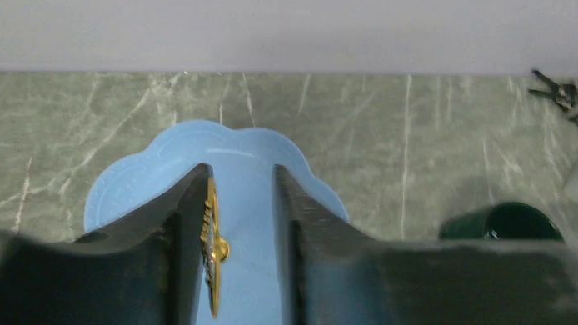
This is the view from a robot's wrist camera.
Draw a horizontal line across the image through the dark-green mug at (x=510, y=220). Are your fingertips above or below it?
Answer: above
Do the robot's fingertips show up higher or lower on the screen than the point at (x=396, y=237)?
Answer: higher
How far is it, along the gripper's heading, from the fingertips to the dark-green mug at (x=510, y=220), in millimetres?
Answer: 89 millimetres
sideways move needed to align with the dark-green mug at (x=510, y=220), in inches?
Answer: right by 11.2 inches
